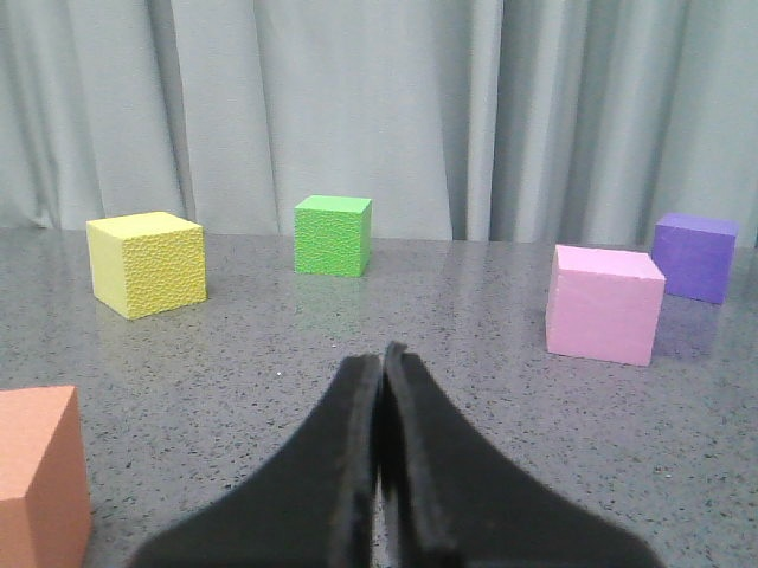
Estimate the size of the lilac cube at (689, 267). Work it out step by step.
Actual size ≈ 7.1 cm
Edge pixels: (684, 296), (698, 217)
Apparent size = sqrt((698 - 684)^2 + (296 - 217)^2) = 80 px
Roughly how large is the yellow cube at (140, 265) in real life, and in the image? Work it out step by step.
Actual size ≈ 8.4 cm
Edge pixels: (91, 272), (204, 257)
Apparent size = sqrt((204 - 91)^2 + (272 - 257)^2) = 114 px
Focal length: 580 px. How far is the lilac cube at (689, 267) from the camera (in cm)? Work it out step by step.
Depth = focal length * actual size / apparent size = 580 * 7.1 / 80 = 51.5 cm
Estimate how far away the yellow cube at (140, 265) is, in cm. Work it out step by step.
Depth = focal length * actual size / apparent size = 580 * 8.4 / 114 = 42.7 cm
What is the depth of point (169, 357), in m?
0.360
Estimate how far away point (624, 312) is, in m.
0.367
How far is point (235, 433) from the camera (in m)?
0.287
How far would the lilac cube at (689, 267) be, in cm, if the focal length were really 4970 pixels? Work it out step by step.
Depth = focal length * actual size / apparent size = 4970 * 7.1 / 80 = 441.1 cm
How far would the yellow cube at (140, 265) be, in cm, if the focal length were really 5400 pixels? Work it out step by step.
Depth = focal length * actual size / apparent size = 5400 * 8.4 / 114 = 397.9 cm
